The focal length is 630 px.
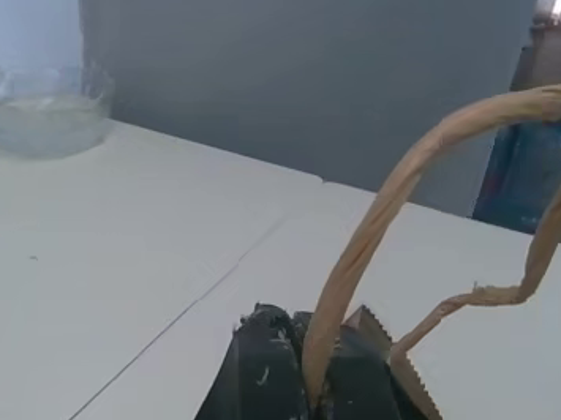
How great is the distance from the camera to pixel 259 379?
68mm

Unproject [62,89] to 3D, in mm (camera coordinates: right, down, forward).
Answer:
(-273, -151, 777)

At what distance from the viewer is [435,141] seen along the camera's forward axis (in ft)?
0.24

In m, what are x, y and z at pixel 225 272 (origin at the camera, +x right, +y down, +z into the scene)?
(-0.046, 0.051, 0.502)

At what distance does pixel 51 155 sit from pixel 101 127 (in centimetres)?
8.0

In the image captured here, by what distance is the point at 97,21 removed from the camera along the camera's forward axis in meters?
0.82

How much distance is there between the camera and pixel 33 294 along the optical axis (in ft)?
1.49

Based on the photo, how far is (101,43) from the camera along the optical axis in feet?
2.71

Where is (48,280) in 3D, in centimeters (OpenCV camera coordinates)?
(-18.1, 5.4, 46.9)

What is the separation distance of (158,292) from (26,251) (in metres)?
0.13

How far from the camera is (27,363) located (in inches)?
15.08

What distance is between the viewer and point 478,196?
2.402ft

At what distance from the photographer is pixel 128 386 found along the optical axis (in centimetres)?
37.5

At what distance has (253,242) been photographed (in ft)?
1.80

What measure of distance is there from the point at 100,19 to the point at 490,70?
18.89 inches
